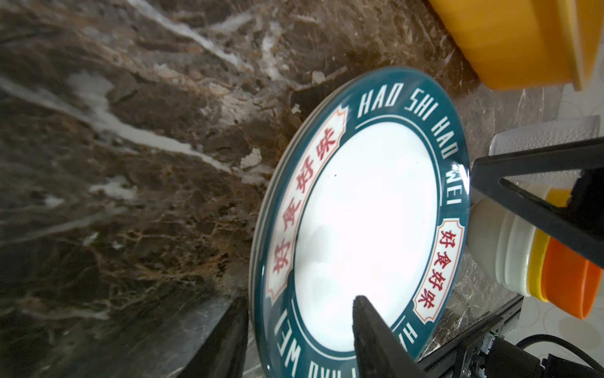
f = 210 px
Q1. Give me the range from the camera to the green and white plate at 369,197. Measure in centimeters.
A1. 13.9

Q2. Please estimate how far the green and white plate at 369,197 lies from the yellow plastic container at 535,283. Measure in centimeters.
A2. 20.2

